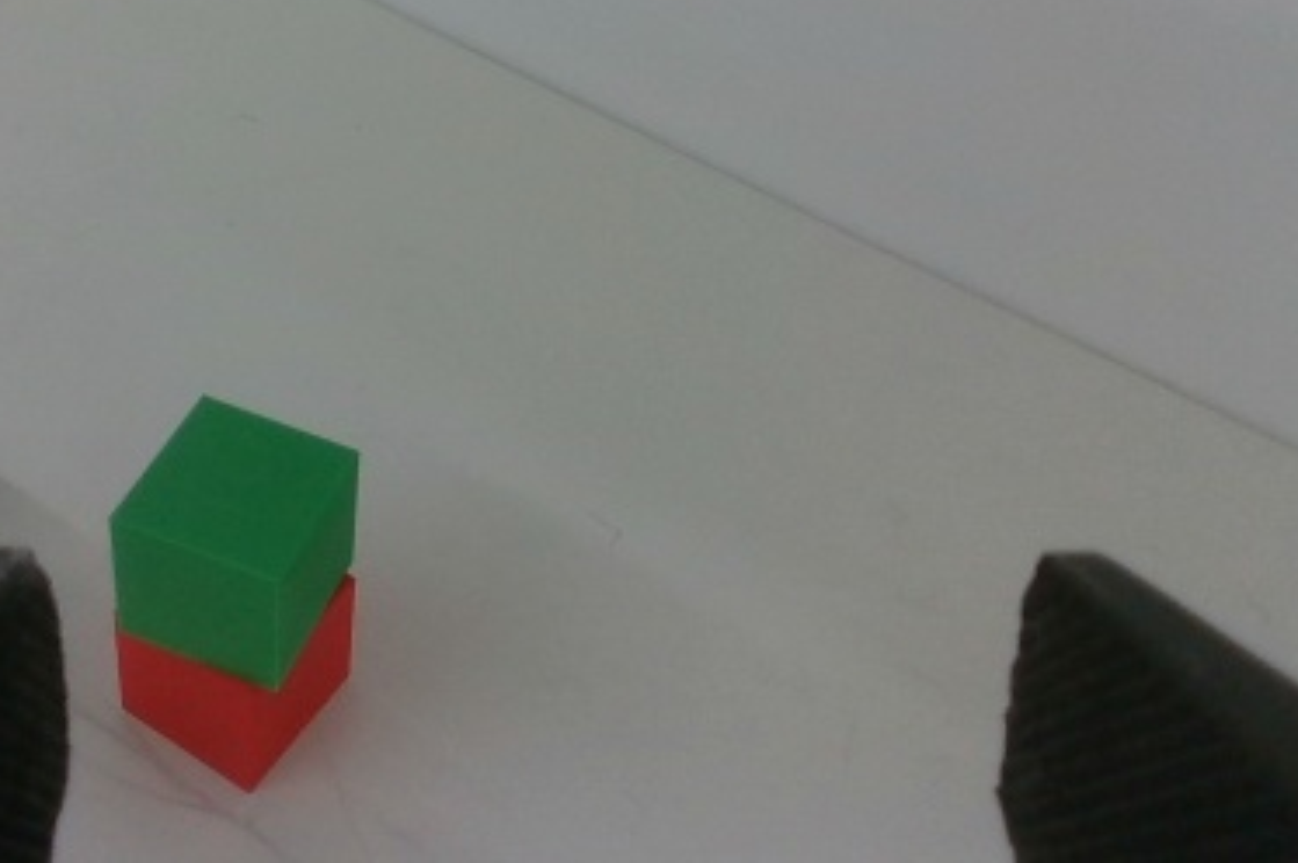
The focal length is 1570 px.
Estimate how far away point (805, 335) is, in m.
0.628
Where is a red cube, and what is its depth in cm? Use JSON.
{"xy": [234, 722], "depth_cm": 45.2}
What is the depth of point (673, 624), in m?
0.524
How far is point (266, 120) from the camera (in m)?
0.693
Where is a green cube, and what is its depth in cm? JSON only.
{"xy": [234, 516], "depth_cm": 42.1}
